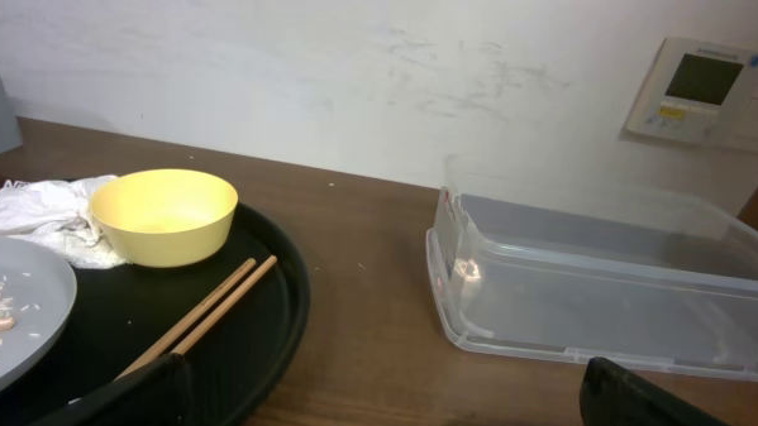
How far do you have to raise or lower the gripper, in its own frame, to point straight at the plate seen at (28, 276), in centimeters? You'd move 9.5 centimeters down.
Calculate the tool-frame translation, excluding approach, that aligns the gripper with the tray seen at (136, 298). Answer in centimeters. The sideways and vertical offset from the gripper's axis to the tray seen at (136, 298) is 19.8 centimeters to the left and 11.6 centimeters down.
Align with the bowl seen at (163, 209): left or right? I'm going with left.
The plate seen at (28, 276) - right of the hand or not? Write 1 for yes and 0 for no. 0
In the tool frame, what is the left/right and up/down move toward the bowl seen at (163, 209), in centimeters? Move 22.2 centimeters to the left and 8.4 centimeters down.
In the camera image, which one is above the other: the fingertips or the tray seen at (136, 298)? In the camera image, the tray seen at (136, 298) is above the fingertips.
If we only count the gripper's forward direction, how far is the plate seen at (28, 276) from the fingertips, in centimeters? 19.7 centimeters or so.
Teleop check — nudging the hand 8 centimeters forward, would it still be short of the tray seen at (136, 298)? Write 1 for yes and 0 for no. 1
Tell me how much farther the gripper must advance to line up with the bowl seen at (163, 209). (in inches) Still 12.1 inches.
